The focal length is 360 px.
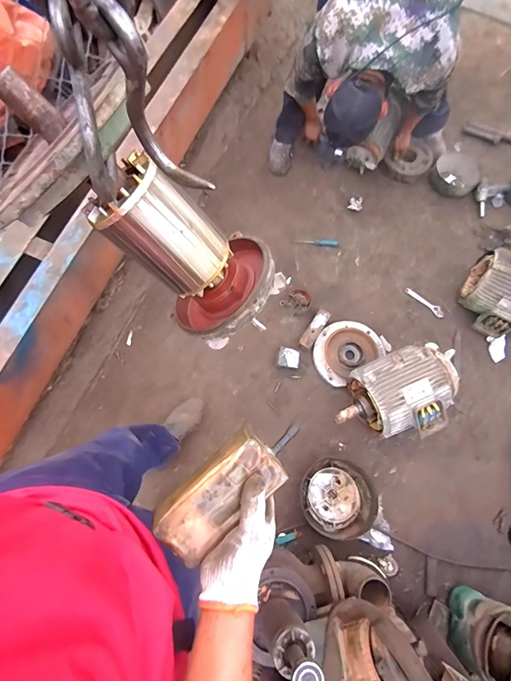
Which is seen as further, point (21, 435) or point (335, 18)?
point (21, 435)

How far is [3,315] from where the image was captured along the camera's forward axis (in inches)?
41.91

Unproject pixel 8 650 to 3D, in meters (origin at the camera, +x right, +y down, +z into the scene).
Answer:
(-0.148, 0.186, 0.219)

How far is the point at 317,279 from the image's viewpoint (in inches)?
63.31

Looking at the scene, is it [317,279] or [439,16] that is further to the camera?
[317,279]

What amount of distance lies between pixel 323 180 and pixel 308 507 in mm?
1427

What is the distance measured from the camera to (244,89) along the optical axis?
182.2cm

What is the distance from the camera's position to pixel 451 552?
123.7cm

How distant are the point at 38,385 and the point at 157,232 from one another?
35.51 inches

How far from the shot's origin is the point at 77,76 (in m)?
0.32

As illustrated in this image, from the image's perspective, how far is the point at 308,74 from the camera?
1.31m

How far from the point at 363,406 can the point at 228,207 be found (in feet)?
3.56

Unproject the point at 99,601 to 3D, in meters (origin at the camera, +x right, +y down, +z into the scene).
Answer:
(-0.130, 0.217, 0.303)

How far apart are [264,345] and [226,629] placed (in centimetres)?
112.0

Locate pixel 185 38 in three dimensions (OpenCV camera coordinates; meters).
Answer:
(-0.261, -1.133, 1.370)

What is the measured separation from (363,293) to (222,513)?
131.7cm

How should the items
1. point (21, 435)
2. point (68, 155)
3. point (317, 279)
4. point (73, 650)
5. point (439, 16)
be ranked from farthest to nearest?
1. point (317, 279)
2. point (21, 435)
3. point (439, 16)
4. point (68, 155)
5. point (73, 650)

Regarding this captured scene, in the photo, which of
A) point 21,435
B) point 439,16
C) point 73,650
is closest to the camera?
point 73,650

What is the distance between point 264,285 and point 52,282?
765 millimetres

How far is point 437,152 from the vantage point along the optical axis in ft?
5.78

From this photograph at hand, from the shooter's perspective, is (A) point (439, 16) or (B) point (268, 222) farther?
(B) point (268, 222)

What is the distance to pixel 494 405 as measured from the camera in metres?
1.41

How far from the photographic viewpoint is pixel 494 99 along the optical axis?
74.93 inches
